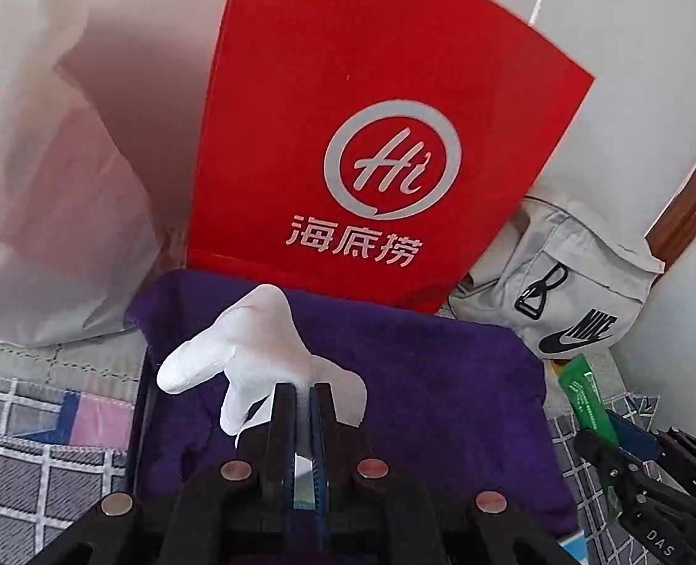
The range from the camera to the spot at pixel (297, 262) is 271 mm.
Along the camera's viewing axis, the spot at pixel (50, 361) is 198 mm out.
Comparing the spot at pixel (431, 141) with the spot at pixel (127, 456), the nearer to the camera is the spot at pixel (127, 456).
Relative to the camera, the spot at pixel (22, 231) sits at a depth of 118 mm.
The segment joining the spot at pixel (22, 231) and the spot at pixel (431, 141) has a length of 217 mm.
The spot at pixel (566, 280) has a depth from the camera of 338 mm.
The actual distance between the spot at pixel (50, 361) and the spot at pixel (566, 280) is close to 447 mm.
